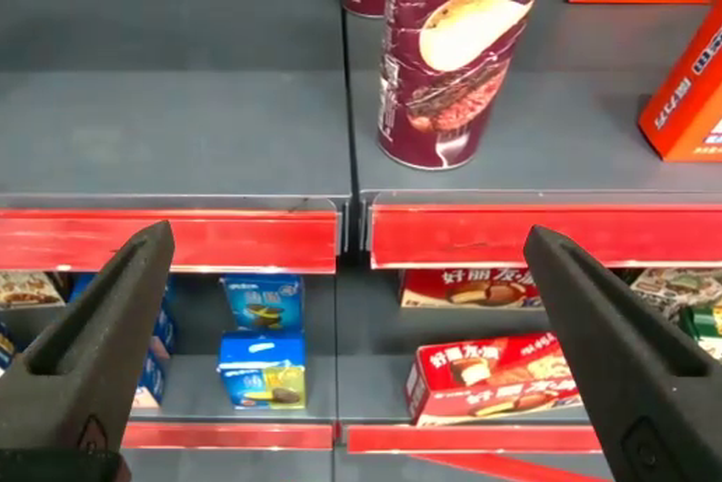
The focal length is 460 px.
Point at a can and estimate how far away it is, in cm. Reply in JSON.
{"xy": [451, 37], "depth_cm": 23.0}
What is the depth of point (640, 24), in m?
0.384
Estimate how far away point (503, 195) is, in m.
0.276
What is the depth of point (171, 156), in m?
0.310
